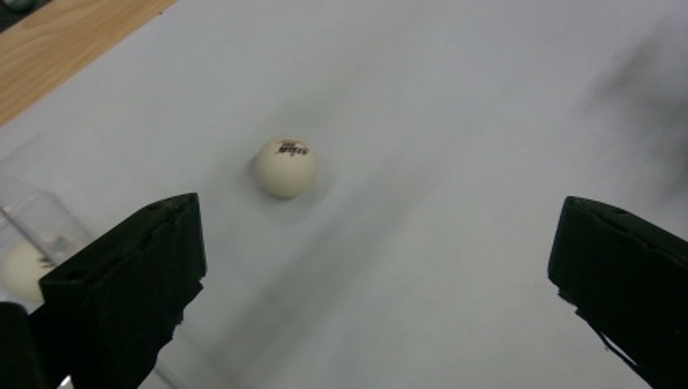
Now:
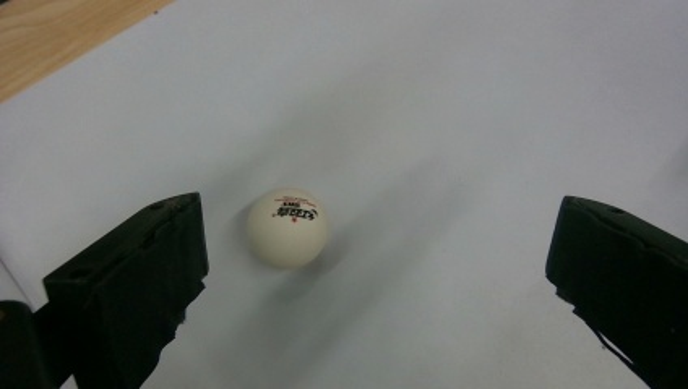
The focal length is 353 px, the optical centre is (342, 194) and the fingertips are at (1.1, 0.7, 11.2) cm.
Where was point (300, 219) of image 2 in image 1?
[296, 154]
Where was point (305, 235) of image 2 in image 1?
[301, 166]
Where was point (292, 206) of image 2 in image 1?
[289, 146]
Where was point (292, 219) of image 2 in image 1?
[290, 154]
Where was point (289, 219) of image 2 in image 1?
[288, 155]
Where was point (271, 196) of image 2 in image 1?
[273, 142]
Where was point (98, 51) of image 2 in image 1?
[115, 49]
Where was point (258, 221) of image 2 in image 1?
[265, 159]
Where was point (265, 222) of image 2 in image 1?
[270, 159]
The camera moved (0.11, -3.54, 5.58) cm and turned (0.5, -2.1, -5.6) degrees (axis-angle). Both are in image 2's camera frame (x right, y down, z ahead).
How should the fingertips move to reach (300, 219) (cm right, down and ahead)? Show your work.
Same point in image 1: (296, 154)
Lens distortion: small
Without the rotation = (296, 154) rotated by (-0.5, 2.1, 5.6) degrees = (313, 154)
Disparity in y = 154 - 219 = -65 px
Pixels from centre = 154 - 194 = -40 px
Depth = (focal length * move down - pixels from centre * move ahead) / disparity = (353 * (-3.54) - (-40) * 5.58) / (-65) = (-1249.62 - (-223.2)) / (-65) = -1026.42 / (-65) = 15.8 cm
Right of the camera = (x - centre x) * depth / focal length = (300 - 342) * 15.8 / 353 = -1.9 cm
Down from the camera = (y - centre y) * depth / focal length = (219 - 194) * 15.8 / 353 = 1.1 cm
Offset = (right, down, depth) - fingertips = (-1.9, 1.1, 15.8) - (1.1, 0.7, 11.2) = (-3.0, 0.4, 4.6) cm
Would the fingertips close on that exact spot? no
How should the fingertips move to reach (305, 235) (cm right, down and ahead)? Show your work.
Same point in image 1: (301, 166)
Lens distortion: small
Without the rotation = (301, 166) rotated by (-0.5, 2.1, 5.6) degrees = (317, 166)
Disparity in y = 166 - 235 = -69 px
Pixels from centre = 166 - 194 = -28 px
Depth = (focal length * move down - pixels from centre * move ahead) / disparity = (353 * (-3.54) - (-28) * 5.58) / (-69) = (-1249.62 - (-156.24)) / (-69) = -1093.38 / (-69) = 15.8 cm
Right of the camera = (x - centre x) * depth / focal length = (305 - 342) * 15.8 / 353 = -1.7 cm
Down from the camera = (y - centre y) * depth / focal length = (235 - 194) * 15.8 / 353 = 1.8 cm
Offset = (right, down, depth) - fingertips = (-1.7, 1.8, 15.8) - (1.1, 0.7, 11.2) = (-2.8, 1.1, 4.6) cm
Would the fingertips close on that exact spot? no
